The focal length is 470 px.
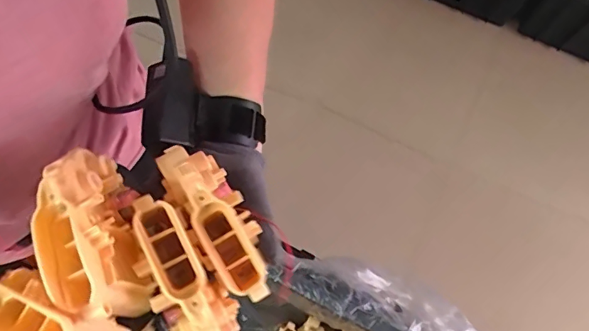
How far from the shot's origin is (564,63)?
4.221 ft

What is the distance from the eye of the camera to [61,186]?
242 millimetres

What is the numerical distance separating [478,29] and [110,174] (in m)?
1.277

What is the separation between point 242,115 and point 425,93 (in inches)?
44.50

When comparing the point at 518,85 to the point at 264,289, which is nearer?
the point at 264,289

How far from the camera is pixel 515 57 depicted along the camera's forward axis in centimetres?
128.1

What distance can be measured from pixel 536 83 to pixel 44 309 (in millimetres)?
1316

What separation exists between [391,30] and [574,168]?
0.636 metres

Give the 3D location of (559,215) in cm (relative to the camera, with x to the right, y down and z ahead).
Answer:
(67.5, 12.9, 121.0)

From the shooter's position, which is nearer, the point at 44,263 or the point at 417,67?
the point at 44,263

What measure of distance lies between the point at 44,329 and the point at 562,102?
132.5 centimetres

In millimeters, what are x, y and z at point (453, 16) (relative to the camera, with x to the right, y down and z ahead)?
(453, -424, 1349)

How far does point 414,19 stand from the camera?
1.400 metres

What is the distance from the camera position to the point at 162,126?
326 millimetres

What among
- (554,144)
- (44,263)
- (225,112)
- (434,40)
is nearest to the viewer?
(44,263)

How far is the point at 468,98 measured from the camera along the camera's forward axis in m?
1.334

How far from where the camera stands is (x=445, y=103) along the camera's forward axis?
1366 mm

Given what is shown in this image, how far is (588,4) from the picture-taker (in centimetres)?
117.8

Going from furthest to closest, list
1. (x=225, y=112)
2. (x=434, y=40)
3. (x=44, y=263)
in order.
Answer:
(x=434, y=40) > (x=225, y=112) > (x=44, y=263)

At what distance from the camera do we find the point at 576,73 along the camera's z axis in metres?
1.279

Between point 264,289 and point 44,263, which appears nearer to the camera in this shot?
point 44,263

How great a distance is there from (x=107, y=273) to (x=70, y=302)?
2.1 cm

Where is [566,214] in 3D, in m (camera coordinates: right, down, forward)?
(0.693, 0.126, 1.209)
